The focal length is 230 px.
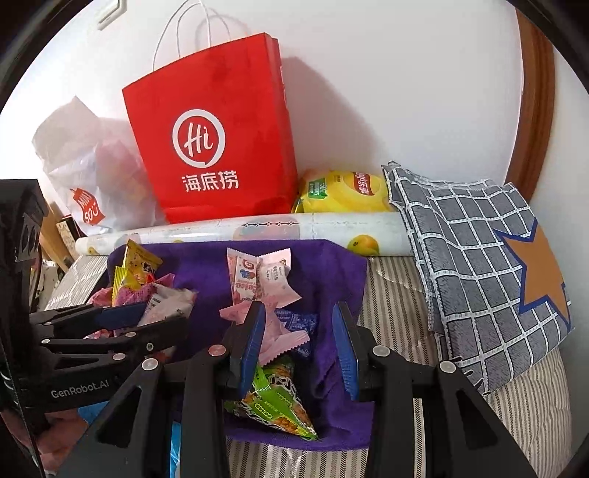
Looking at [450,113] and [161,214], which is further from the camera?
[161,214]

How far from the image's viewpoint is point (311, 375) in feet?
0.497

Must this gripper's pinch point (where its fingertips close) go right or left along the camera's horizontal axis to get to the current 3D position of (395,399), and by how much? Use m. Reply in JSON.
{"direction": "right", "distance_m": 0.028}

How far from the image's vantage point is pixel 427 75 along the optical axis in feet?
0.756

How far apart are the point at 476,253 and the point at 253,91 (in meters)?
0.318

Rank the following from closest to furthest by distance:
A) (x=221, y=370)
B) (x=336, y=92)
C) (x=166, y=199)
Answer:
(x=221, y=370)
(x=336, y=92)
(x=166, y=199)

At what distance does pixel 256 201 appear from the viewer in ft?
0.986

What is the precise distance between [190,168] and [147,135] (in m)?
0.090

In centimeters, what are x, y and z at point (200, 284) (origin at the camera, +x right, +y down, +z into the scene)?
(-12.1, 4.1, 26.0)

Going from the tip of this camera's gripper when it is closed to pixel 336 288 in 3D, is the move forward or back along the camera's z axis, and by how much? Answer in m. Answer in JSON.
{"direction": "forward", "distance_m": 0.087}

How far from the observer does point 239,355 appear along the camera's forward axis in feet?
0.249

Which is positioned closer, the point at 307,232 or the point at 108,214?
the point at 307,232

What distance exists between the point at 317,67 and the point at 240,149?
0.178 m

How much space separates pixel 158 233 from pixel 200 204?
0.257 ft

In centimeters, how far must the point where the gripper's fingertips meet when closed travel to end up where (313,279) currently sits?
10.9

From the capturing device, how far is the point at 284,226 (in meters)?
0.272

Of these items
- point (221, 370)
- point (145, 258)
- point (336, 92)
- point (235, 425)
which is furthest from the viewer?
point (336, 92)

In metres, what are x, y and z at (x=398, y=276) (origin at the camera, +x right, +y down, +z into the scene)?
(0.120, 0.031, 0.252)

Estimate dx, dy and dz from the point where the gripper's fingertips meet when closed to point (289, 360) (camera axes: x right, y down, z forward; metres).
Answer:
(-0.008, 0.051, 0.035)

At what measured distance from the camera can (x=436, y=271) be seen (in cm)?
18.1

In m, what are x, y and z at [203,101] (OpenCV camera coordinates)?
(-0.112, -0.177, 0.209)

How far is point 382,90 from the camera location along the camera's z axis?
267 mm

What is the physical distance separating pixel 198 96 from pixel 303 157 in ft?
0.677

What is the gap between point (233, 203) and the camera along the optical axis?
0.307m

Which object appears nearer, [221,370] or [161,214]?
[221,370]

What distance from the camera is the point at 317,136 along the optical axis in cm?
33.7
